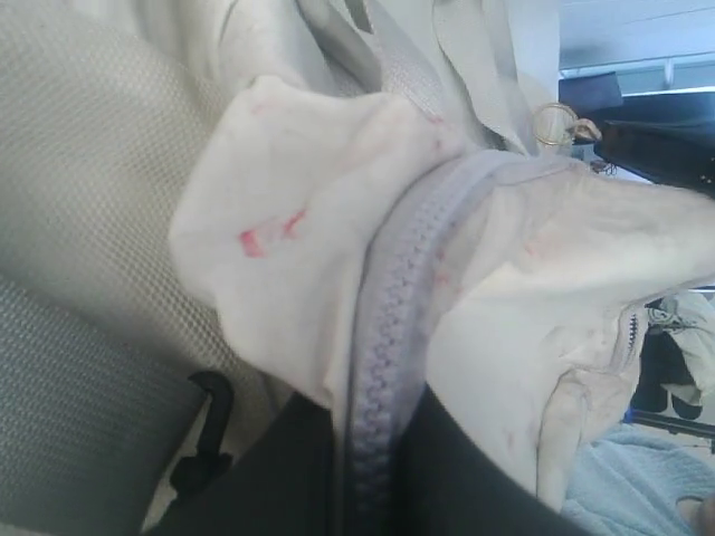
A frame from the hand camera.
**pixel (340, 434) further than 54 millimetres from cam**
Yes.

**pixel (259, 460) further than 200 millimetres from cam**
No.

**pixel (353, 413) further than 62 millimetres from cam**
Yes.

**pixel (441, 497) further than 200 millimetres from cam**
No.

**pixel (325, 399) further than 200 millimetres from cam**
No.

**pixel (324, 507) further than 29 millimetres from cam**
Yes.

